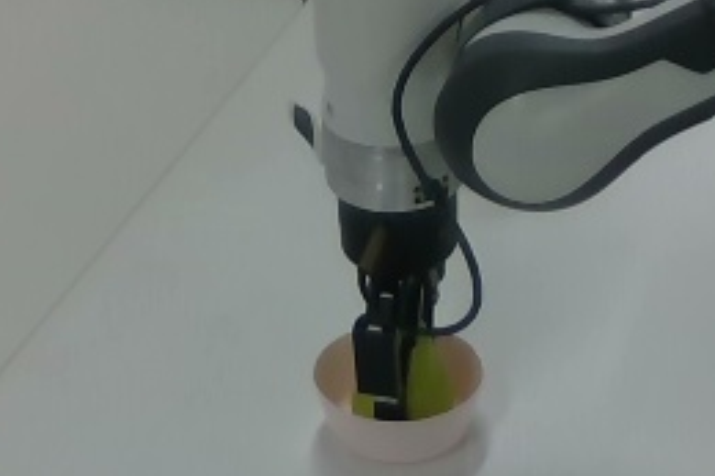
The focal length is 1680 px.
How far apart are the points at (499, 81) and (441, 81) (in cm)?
11.2
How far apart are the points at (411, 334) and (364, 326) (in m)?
0.048
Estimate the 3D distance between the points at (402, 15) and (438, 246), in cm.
16.9
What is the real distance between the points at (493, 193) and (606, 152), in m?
0.062
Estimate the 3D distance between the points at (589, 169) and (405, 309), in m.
0.228
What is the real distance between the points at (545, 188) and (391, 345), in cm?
19.8
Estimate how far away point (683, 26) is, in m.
0.804
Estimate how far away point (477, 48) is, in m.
0.856
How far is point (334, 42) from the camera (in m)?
0.923
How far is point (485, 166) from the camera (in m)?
0.851
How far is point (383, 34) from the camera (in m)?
0.905
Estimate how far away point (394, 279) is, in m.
1.026
